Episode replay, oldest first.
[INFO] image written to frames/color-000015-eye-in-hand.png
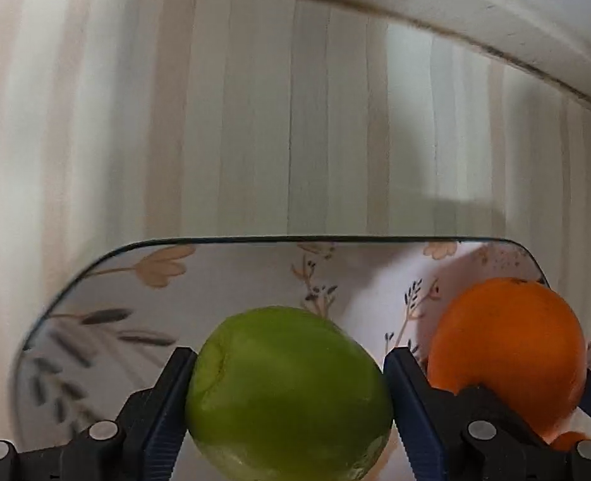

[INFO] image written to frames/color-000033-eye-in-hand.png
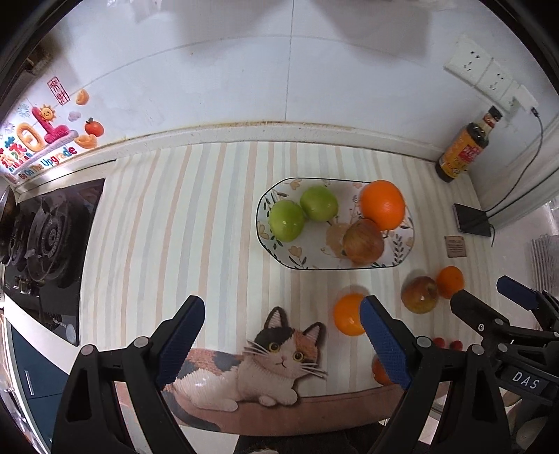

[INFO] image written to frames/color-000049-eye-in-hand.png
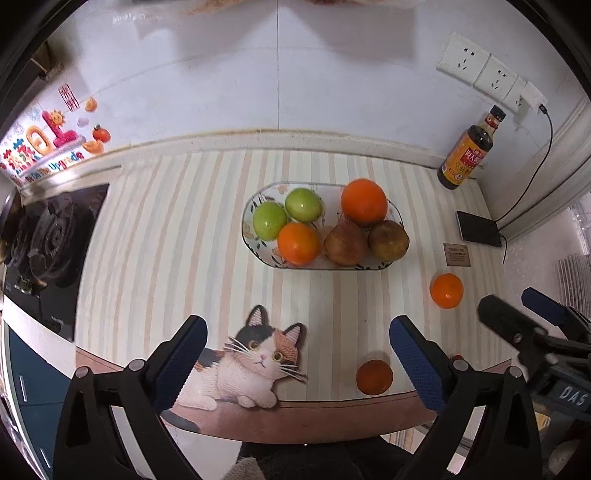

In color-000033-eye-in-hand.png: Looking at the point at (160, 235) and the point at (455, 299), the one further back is the point at (160, 235).
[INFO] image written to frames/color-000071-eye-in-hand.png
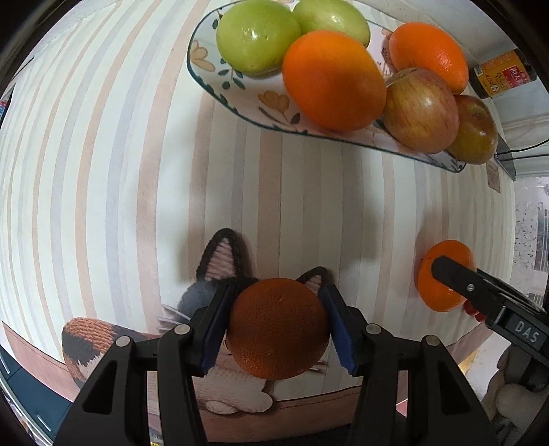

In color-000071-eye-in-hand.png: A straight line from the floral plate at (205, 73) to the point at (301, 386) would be 244 mm long.
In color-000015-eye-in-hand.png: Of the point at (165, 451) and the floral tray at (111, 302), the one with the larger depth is the floral tray at (111, 302).
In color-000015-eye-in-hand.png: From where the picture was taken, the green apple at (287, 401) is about 86 mm away.
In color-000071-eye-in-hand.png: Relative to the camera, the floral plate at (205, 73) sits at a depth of 96 mm.
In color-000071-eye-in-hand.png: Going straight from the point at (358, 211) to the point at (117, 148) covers 183 mm.
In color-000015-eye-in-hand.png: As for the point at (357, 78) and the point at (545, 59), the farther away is the point at (545, 59).
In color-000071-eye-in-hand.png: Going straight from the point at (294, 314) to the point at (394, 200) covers 125 mm.
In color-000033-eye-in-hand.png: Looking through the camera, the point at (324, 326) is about 308 mm away.
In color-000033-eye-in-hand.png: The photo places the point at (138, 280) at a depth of 318 mm.
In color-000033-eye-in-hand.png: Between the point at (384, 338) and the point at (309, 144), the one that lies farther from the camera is the point at (309, 144).
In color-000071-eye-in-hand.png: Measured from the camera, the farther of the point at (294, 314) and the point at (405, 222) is the point at (405, 222).
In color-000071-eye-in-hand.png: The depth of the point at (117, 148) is 111 mm.
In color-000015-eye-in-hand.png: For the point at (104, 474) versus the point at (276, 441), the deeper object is the point at (276, 441).
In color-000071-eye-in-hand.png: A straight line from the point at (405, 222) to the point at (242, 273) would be 136 mm long.
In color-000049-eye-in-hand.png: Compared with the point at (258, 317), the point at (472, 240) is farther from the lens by 59 mm.
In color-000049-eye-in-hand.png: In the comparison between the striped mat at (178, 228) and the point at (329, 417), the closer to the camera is the point at (329, 417).
